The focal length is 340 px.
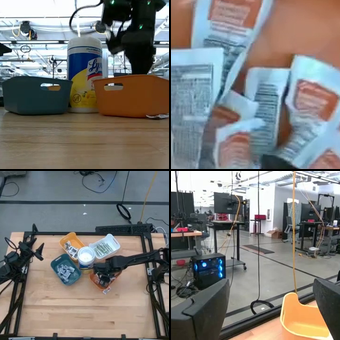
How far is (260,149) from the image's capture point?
167mm

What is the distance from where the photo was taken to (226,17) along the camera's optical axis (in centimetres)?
15.5

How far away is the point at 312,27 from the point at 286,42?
0.013m

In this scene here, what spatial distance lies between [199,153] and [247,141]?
0.077ft

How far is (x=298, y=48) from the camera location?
0.165 metres

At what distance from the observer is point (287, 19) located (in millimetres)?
162

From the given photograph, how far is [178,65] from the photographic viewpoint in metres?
0.152

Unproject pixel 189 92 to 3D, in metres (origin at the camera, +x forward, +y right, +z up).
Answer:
(0.156, -0.031, -0.004)

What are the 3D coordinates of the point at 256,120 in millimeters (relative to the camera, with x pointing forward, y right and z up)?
(164, 0, -17)

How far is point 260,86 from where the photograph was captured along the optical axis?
162 mm

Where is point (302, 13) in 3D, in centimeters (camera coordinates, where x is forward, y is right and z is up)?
(16.3, 1.9, 3.1)

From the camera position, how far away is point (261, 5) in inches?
6.21

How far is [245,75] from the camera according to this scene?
0.162 metres

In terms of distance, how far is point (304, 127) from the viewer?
170 mm
